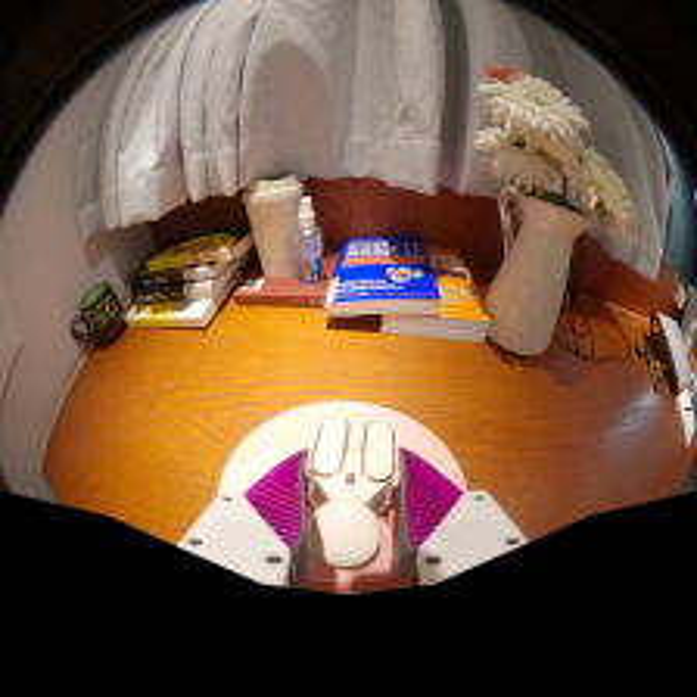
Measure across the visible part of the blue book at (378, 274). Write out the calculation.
Real size ~ 13.8 cm
Endpoints: (333, 276), (429, 273)
Size in the image = sqrt((429 - 333)**2 + (276 - 273)**2) = 96 px
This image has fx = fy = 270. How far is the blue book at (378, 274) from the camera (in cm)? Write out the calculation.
Distance from the camera = focal length * real size / size in the image = 270 * 13.8 / 96 = 38.8 cm
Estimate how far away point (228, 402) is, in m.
0.287
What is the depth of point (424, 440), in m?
0.252
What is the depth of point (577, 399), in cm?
27.2
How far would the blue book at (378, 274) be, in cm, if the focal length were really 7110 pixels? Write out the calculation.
Distance from the camera = focal length * real size / size in the image = 7110 * 13.8 / 96 = 1022.1 cm
